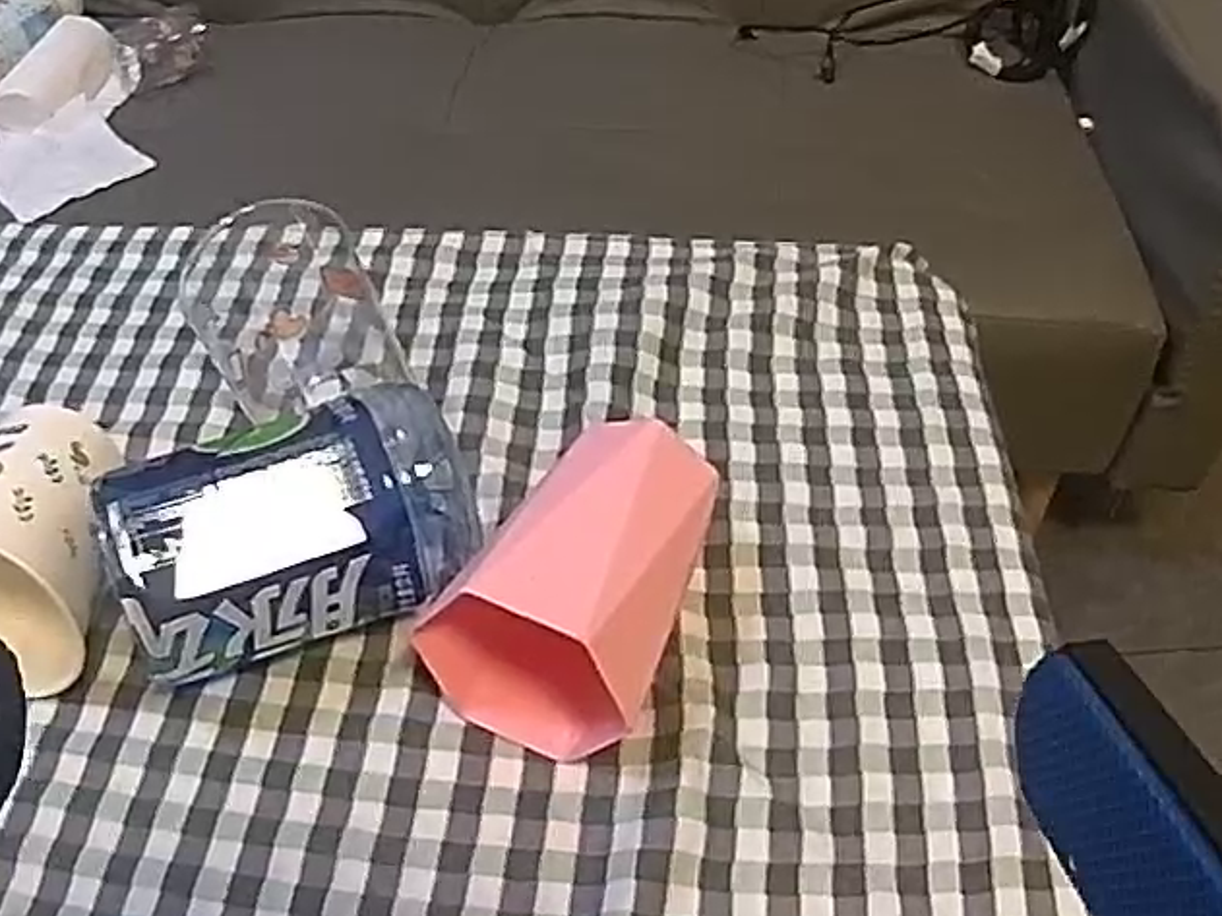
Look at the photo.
[request] Say the blue bottle at (x=285, y=535) is blown leftward. Does it drift toward the middle or the edge of the image?
A: the middle
B: the edge
[reply] B
[request] Imagine arms parked at each side of the frame. Which arm, right or left, would need to stretch less to reach the blue bottle at (x=285, y=535)?
A: right
B: left
[reply] B
